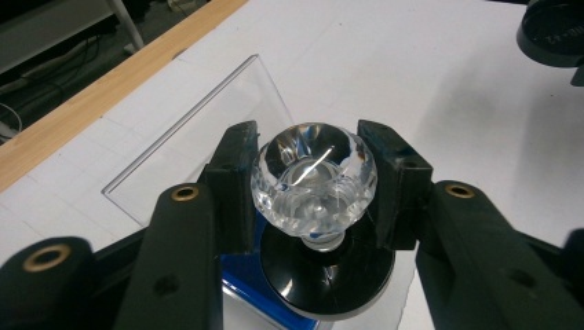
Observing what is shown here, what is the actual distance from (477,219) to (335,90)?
275mm

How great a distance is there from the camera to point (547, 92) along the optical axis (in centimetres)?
29.7

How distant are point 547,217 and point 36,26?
180.0 centimetres

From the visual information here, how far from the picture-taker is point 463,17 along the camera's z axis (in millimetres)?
392

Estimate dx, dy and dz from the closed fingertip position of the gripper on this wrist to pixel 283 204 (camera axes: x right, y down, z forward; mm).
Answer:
(-7, 15, -25)

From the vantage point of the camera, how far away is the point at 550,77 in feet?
1.014

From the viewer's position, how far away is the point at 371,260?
102 mm

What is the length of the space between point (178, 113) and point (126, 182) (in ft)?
0.586

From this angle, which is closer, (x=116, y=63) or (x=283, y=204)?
(x=283, y=204)

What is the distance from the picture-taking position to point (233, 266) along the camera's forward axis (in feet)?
0.662

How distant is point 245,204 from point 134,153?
0.254m

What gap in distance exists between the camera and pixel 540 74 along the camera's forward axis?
1.027 ft

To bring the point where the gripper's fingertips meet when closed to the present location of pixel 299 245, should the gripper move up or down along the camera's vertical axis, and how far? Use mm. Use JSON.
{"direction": "down", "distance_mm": 32}

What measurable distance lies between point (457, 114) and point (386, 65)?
0.333 ft

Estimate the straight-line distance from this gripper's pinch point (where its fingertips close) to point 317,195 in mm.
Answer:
29

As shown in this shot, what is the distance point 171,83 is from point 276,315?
0.958 ft

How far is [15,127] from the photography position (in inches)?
52.58

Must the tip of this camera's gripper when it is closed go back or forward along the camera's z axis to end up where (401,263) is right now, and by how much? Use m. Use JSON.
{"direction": "forward", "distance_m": 0.101}

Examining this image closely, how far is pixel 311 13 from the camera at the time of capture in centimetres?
43.1

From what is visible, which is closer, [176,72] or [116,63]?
[176,72]

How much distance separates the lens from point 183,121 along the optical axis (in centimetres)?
18.1

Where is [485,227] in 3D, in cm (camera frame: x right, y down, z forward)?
(4.2, 1.3, 6.4)

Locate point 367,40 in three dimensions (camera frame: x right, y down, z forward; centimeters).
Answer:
(9.4, -15.8, 37.7)

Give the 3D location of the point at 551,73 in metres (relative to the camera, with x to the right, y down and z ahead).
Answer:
(0.273, -0.097, 0.313)

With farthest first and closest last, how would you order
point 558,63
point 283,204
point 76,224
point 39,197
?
point 39,197 > point 76,224 > point 558,63 > point 283,204

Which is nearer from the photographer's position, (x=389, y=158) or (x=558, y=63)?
(x=389, y=158)

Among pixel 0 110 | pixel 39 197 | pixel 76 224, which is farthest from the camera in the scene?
pixel 0 110
